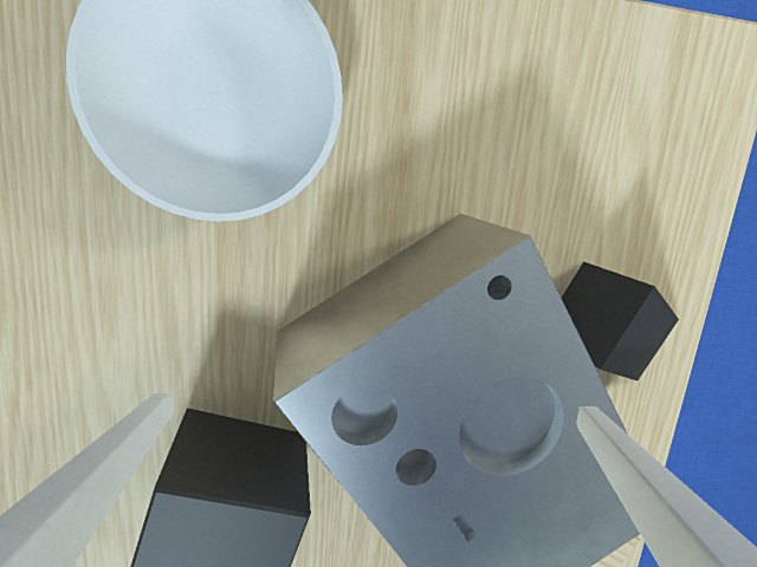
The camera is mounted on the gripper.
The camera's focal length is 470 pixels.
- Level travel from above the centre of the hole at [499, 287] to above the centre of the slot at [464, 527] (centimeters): 10.2cm
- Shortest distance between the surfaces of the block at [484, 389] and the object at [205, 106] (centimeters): 5.1cm
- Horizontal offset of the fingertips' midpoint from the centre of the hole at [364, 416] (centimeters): 3.6cm
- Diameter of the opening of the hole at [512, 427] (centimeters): 4.4cm
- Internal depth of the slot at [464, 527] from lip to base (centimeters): 0.3cm
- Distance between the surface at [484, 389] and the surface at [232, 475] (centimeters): 11.0cm
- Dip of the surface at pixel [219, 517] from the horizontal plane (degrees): 0°
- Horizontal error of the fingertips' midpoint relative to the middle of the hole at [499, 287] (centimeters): 5.6cm
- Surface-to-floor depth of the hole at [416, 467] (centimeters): 1.0cm
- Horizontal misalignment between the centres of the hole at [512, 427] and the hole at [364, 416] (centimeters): 5.9cm
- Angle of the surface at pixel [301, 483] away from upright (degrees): 0°
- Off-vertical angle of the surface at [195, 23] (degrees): 67°
